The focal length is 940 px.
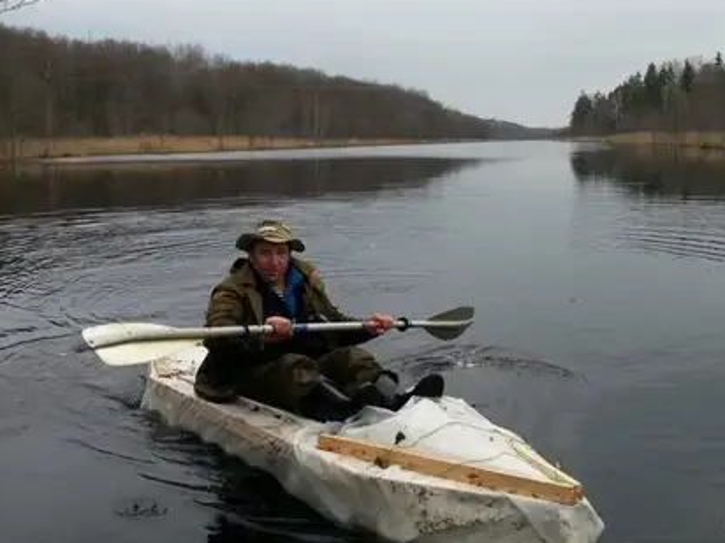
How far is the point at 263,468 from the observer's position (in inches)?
306

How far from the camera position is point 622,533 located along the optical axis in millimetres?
6564

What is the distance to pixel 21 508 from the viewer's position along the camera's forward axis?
743cm

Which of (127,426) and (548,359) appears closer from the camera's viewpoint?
(127,426)

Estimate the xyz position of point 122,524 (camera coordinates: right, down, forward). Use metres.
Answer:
(-1.79, 1.89, 7.06)

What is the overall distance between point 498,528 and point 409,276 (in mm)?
11517

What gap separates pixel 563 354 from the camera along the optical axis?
1148 centimetres

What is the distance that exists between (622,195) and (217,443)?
28.1 metres

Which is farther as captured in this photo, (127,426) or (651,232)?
(651,232)

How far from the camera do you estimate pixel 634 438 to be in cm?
845

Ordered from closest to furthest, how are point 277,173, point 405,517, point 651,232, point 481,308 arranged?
point 405,517
point 481,308
point 651,232
point 277,173

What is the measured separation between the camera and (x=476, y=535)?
19.7 feet

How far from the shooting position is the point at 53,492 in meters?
7.70

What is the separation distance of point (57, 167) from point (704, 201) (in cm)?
4021

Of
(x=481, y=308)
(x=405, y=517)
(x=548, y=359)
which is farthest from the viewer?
(x=481, y=308)

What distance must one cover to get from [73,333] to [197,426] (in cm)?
543

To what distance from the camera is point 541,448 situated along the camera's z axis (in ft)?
27.2

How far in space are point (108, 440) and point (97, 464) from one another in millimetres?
659

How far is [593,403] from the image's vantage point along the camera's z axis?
953cm

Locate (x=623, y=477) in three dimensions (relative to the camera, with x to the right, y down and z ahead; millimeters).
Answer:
(2135, 1682, 7569)

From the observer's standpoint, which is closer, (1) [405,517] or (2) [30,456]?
(1) [405,517]

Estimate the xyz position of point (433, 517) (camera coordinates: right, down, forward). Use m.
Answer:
(0.47, 1.61, 6.11)

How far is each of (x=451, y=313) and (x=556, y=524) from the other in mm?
3748
